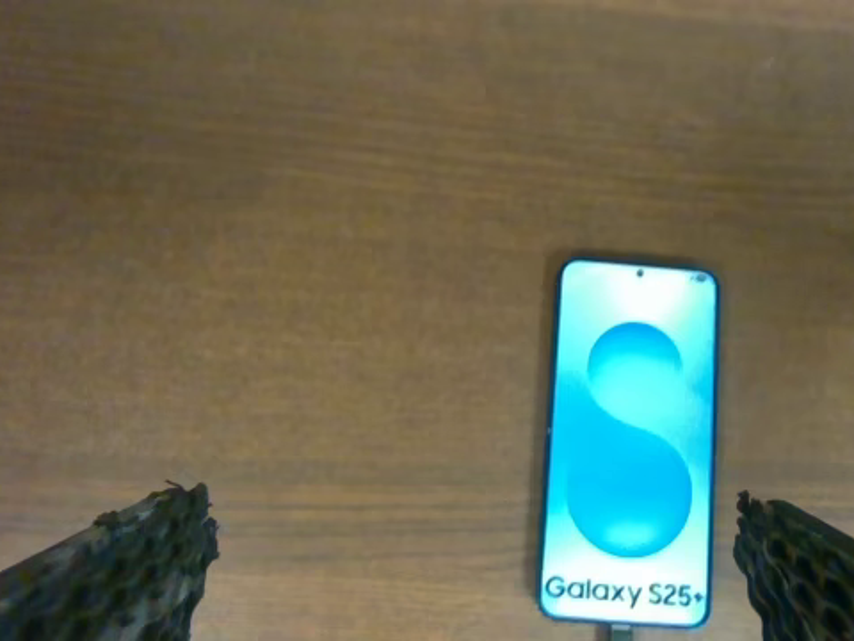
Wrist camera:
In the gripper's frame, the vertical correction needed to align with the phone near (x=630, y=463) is 9.8 cm down.
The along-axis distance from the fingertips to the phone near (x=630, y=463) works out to 13.2 cm.
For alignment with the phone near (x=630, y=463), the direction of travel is right.
